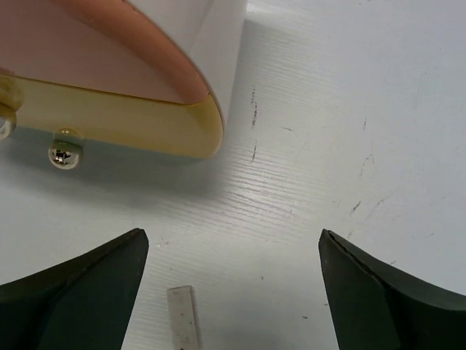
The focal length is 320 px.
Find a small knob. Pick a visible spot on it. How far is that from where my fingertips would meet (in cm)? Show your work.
Where the fingertips would meet: at (232, 237), depth ≈ 14.9 cm
Small knob: at (64, 154), depth ≈ 23.1 cm
Forward = object depth - fingertip depth = 23.1 - 14.9 = 8.2 cm
Right of the fingertips ≈ -12.6 cm
Down from the fingertips ≈ -5.1 cm
Straight-line distance = √(forward² + right² + down²) = √(8.2² + (-12.6)² + (-5.1)²) = 15.9 cm
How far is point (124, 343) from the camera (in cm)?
27.8
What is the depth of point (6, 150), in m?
0.290
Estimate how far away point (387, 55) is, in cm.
31.3
